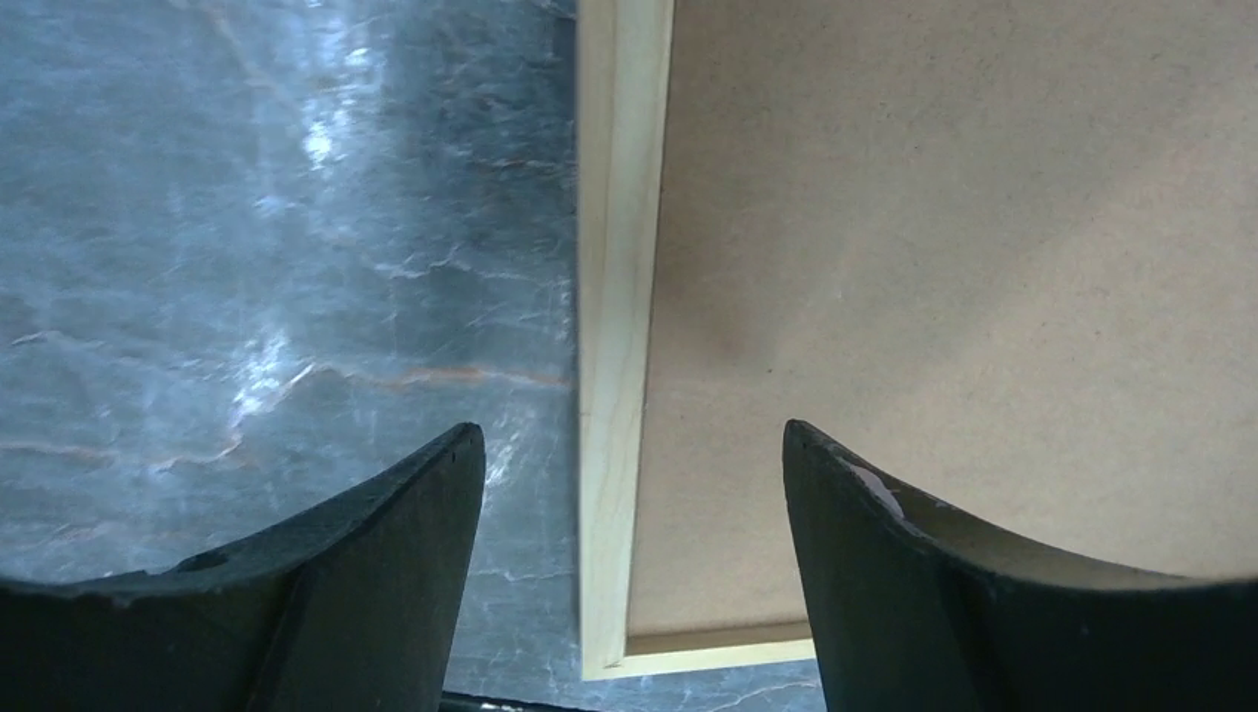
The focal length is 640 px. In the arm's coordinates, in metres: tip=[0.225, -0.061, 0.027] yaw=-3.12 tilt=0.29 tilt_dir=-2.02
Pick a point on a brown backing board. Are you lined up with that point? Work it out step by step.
Brown backing board: at (959, 245)
Where the gripper would land: (619, 378)
Gap right in the image ≈ 0.084 m
Gap up in the image ≈ 0.033 m
Image right, in the arm's axes = (cos(yaw), sin(yaw)) = (cos(-3.12), sin(-3.12)) = (-1.000, -0.022)
Image up, in the arm's axes = (-sin(yaw), cos(yaw)) = (0.022, -1.000)
Move = gap right × image right + gap up × image up = 0.084 × (-1.000, -0.022) + 0.033 × (0.022, -1.000) = (-0.083, -0.035) m
New position = tip + move = (0.225, -0.061) + (-0.083, -0.035) = (0.142, -0.096) m
Distance to move = √((-0.083)² + (-0.035)²) = 0.090 m
Lined up (within 0.02 m)? 0.090 ≥ 0.02, so no
